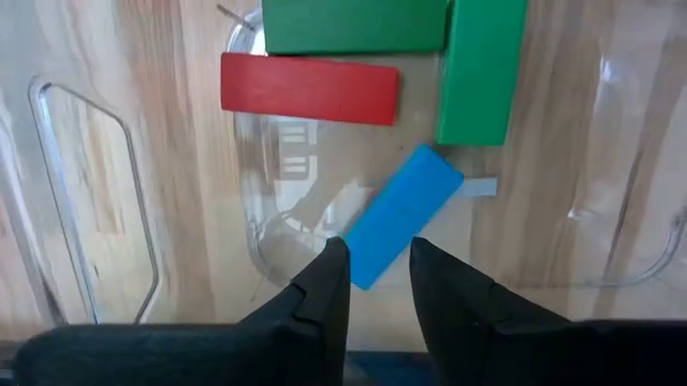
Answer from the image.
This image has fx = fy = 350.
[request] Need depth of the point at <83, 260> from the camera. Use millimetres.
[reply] 194 mm
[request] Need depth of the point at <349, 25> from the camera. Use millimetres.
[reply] 141 mm
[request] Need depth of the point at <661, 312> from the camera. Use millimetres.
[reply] 198 mm
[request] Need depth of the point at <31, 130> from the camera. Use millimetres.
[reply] 173 mm
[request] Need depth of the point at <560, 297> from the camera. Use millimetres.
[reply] 196 mm
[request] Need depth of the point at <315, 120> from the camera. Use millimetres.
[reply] 169 mm
